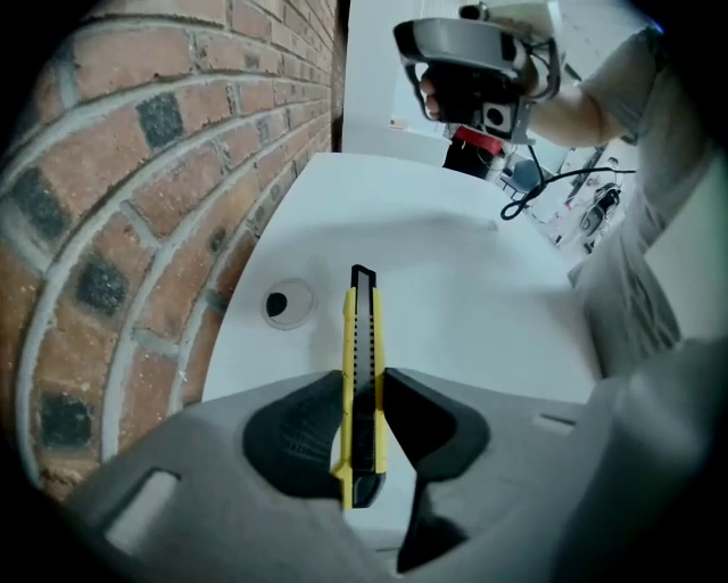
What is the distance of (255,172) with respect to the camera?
0.213 meters

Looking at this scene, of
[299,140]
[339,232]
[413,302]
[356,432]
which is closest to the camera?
[356,432]

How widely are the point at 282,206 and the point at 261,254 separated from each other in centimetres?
11.7

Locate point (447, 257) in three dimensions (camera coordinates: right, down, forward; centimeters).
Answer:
(11.9, -4.6, 22.8)

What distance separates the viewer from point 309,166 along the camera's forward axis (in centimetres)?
35.9

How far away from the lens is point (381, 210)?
0.902ft

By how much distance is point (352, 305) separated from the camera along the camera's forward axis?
0.118 metres

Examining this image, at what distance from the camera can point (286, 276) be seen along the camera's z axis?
19.2 cm

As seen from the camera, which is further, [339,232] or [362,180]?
[362,180]

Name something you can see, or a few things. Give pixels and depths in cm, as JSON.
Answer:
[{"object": "utility knife", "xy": [362, 343], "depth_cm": 10.7}]

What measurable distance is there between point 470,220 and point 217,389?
0.445 metres

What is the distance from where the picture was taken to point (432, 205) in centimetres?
29.9

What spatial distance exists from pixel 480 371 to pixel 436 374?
53 mm

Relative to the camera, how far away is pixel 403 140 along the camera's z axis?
738mm

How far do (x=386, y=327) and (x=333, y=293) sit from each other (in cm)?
6.7

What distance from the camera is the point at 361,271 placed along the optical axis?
13.3 centimetres

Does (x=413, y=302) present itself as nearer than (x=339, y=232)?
Yes

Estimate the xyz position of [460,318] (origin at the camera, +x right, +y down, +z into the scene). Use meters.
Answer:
(0.110, 0.033, 0.180)
